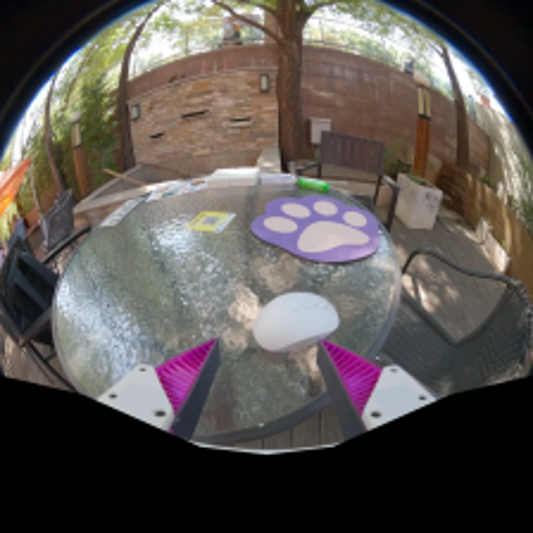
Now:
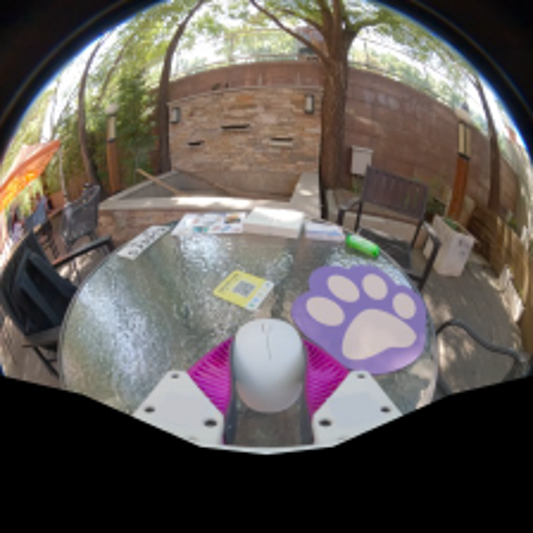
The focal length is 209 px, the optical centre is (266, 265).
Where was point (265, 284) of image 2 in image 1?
[228, 215]
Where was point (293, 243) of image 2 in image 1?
[252, 190]
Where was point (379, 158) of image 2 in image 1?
[339, 127]
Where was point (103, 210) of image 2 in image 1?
[77, 213]
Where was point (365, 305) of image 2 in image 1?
[316, 219]
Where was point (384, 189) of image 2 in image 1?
[340, 149]
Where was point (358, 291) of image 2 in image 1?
[309, 211]
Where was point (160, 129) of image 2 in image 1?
[122, 127]
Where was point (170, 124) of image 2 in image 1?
[131, 122]
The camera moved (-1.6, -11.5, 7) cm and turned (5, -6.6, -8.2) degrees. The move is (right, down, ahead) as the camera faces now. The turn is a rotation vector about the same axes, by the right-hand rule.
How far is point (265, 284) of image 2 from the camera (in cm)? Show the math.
Same point in image 1: (228, 215)
Lens distortion: small
With the camera's turn undone = (228, 215) rotated by (-5, 6.6, 8.2) degrees = (259, 231)
Shift in y = 231 - 284 = -53 px
Pixels from centre = 231 - 265 = -34 px
Depth = (focal length * move down - pixels from centre * move ahead) / shift = (209 * (-11.5) - (-34) * 7) / (-53) = (-2403.5 - (-238)) / (-53) = -2165.5 / (-53) = 40.9 cm
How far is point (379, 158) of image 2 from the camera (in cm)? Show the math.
Same point in image 1: (339, 127)
Lens distortion: too large to triangulate
Depth by eye ≈ 266.0 cm
